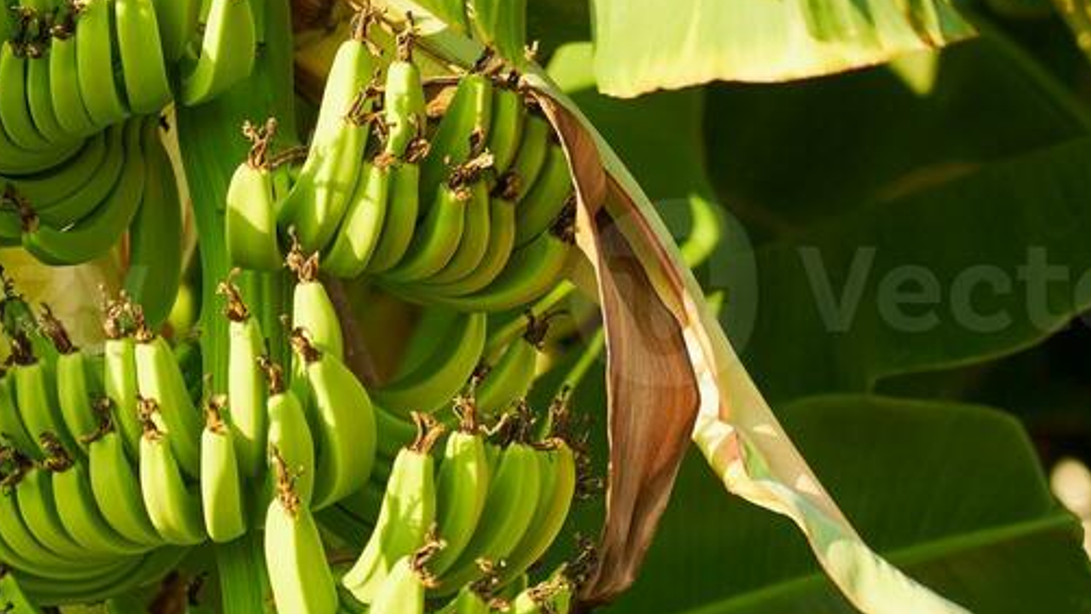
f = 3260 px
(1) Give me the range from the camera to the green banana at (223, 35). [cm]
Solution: Looks like 193.2 cm.
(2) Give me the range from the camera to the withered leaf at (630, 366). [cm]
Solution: Looks like 185.2 cm.
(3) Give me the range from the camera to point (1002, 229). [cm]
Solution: Looks like 261.9 cm.
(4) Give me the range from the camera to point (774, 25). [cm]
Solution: Looks like 162.2 cm.
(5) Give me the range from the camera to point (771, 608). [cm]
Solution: Looks like 234.9 cm.
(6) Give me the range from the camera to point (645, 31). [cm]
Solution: Looks like 164.7 cm.
